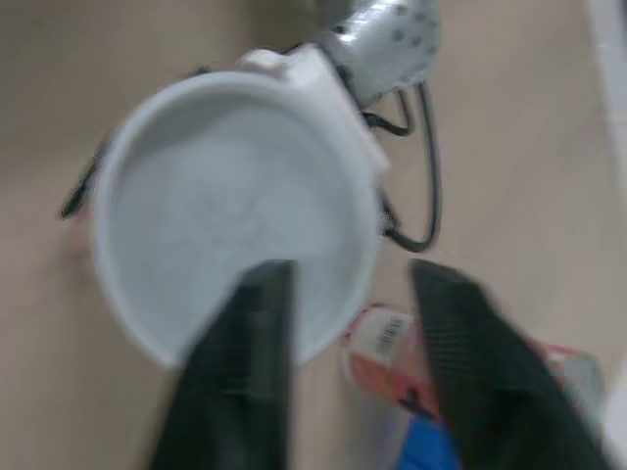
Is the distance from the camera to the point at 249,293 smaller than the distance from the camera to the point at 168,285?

yes

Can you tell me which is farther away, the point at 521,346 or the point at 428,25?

point at 428,25

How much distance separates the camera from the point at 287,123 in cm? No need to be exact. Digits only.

10

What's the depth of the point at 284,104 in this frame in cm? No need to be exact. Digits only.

10

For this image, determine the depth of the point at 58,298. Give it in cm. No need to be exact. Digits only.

17

